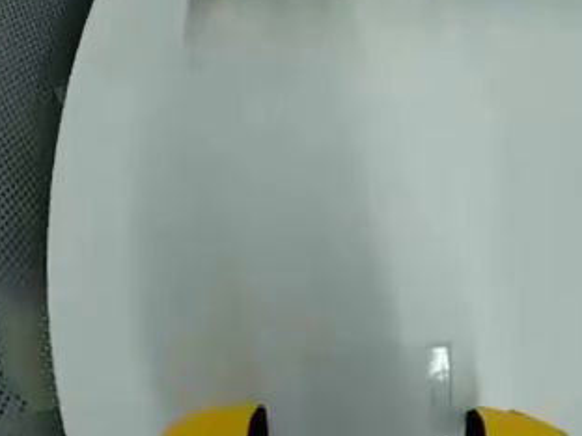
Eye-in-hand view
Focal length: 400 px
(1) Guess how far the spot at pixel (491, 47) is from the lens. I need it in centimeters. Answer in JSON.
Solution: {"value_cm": 13.6}
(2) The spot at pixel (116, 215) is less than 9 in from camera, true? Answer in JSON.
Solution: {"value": true}
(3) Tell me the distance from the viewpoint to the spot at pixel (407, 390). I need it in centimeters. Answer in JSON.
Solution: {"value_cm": 11.4}
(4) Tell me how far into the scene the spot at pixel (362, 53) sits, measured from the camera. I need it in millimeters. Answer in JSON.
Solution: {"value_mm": 145}
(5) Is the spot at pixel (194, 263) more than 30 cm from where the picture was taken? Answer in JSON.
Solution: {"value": false}
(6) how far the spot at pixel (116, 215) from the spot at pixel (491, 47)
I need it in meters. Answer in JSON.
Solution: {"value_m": 0.166}
